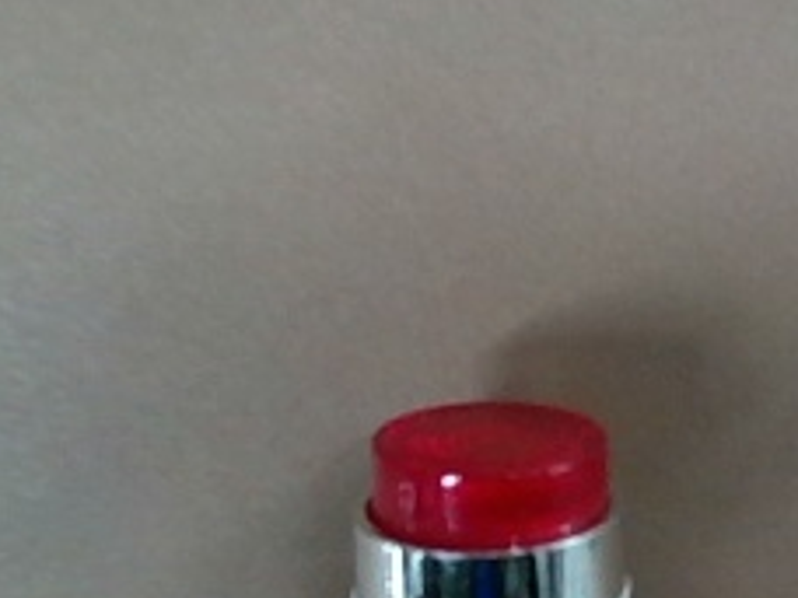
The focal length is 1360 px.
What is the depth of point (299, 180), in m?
0.143
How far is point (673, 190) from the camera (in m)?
0.144
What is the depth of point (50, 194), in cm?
14.3
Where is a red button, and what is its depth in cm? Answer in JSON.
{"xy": [467, 477], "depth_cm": 12.5}
